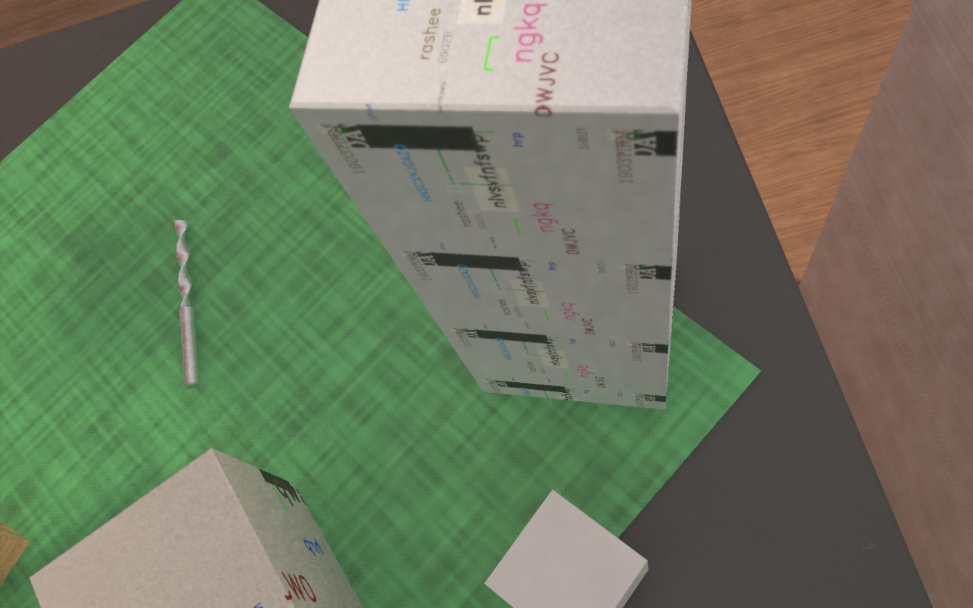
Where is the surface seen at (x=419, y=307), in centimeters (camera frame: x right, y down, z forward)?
(-2.9, 0.1, 34.9)

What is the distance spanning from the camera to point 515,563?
26.5cm

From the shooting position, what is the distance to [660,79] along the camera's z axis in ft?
0.456

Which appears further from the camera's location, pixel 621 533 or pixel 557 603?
pixel 621 533

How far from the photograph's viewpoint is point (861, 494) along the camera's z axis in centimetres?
28.9

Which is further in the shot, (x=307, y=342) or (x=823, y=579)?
(x=307, y=342)

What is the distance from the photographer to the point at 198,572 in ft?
0.823

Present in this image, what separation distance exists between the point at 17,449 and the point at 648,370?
280 millimetres

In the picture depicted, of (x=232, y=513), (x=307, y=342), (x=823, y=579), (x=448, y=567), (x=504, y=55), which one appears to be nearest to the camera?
(x=504, y=55)

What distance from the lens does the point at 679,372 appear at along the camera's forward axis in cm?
31.6

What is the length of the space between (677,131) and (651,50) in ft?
0.049

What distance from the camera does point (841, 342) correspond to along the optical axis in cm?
100.5

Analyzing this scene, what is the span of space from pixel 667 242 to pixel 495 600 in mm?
173

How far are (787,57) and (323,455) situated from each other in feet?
3.855

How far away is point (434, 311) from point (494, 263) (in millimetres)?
47

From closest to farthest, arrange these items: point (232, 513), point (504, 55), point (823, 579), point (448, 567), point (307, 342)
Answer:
point (504, 55), point (232, 513), point (823, 579), point (448, 567), point (307, 342)

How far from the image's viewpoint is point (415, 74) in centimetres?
15.0

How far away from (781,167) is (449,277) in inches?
43.28

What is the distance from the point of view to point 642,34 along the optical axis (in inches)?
5.64

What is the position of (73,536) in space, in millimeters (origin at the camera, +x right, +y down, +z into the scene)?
(-172, 97, 339)

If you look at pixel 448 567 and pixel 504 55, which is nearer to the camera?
pixel 504 55

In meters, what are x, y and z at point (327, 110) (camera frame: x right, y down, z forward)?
(-0.030, -0.036, 0.152)

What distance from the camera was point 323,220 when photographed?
37.5cm
